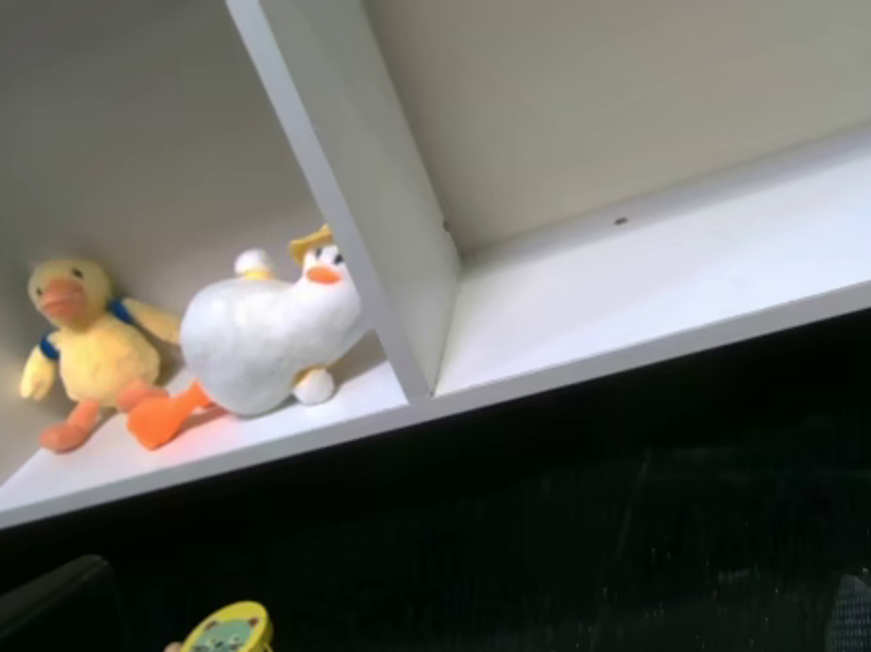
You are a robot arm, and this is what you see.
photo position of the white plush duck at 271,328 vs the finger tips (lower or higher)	higher
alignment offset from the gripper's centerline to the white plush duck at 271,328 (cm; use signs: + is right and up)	[-9.0, -6.9]
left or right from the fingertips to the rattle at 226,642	left
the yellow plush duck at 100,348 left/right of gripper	left
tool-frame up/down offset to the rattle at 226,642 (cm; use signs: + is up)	-21.1
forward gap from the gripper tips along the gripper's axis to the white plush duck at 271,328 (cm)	23.7
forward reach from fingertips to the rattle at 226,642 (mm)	159
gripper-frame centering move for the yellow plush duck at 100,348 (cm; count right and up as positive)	[-23.3, -12.4]
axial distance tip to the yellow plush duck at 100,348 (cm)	32.3
